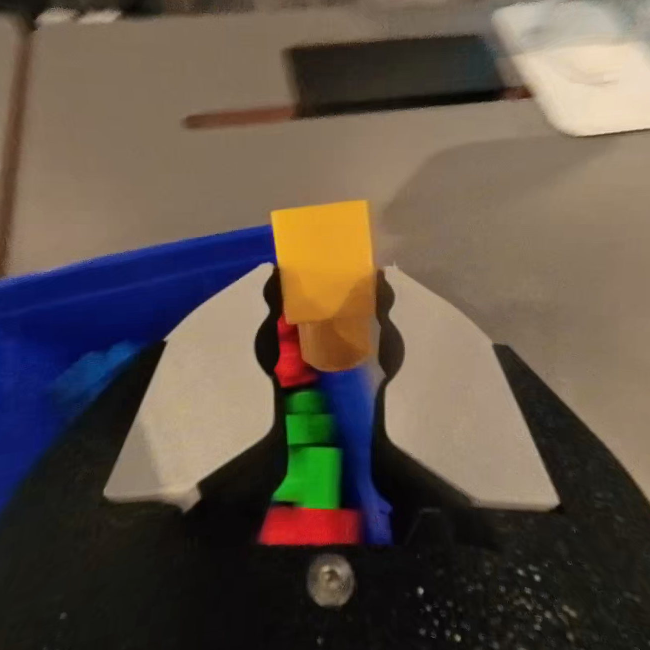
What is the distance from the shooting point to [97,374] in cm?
27.3

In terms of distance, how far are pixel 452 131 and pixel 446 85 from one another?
0.223 feet

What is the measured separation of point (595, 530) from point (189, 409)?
0.226ft

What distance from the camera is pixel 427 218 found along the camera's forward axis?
0.379 m

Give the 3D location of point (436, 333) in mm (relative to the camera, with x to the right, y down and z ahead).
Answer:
(27, 2, 97)

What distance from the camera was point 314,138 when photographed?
0.403 m

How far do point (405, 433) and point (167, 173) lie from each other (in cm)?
38.0

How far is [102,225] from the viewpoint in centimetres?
35.0

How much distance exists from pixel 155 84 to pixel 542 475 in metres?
0.494

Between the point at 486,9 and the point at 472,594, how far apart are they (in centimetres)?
65.9

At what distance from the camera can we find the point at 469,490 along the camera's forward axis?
65 mm

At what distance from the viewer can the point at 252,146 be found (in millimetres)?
393

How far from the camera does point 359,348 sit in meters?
0.143

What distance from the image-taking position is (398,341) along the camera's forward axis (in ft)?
0.313

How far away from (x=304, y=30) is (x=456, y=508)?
549 millimetres

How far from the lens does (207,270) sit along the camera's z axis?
0.843 feet

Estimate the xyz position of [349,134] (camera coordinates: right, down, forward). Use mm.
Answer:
(25, -200, 408)

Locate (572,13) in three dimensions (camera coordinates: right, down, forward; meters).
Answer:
(0.322, -0.407, 0.498)
